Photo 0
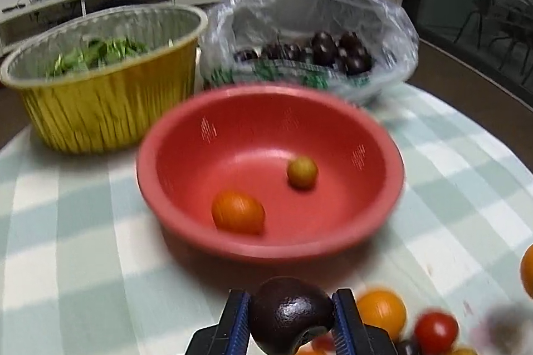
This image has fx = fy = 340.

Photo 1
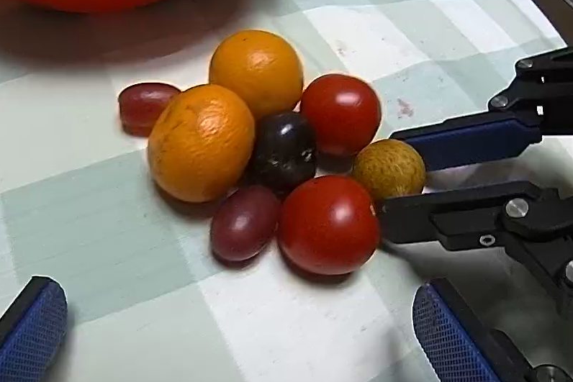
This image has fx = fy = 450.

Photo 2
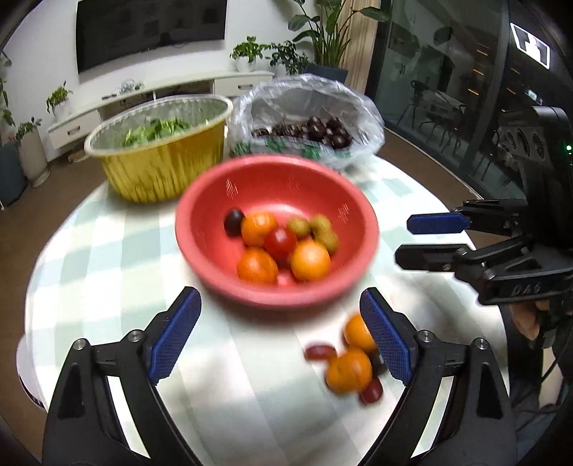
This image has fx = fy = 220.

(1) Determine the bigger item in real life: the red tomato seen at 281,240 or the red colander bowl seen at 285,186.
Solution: red colander bowl
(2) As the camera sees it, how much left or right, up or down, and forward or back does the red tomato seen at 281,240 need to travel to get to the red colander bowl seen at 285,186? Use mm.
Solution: right: 6, up: 66, forward: 81
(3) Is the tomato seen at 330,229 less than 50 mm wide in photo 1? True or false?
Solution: true
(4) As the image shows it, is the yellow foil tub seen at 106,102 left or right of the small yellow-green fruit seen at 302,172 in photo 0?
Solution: left
